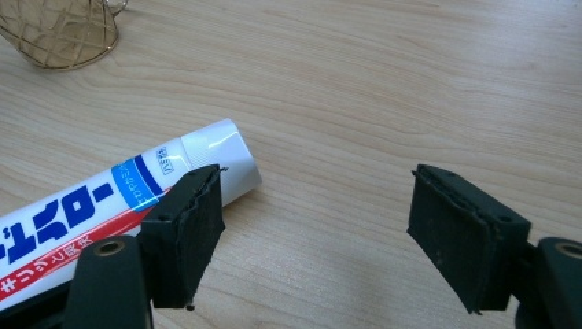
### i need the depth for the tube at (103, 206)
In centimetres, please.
12.0 cm

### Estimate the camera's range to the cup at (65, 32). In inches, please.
8.2 in

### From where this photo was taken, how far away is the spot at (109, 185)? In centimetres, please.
12.4 cm

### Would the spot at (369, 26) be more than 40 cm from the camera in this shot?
no

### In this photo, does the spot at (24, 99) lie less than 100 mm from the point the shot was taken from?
no

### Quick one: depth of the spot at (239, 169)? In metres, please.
0.131 m

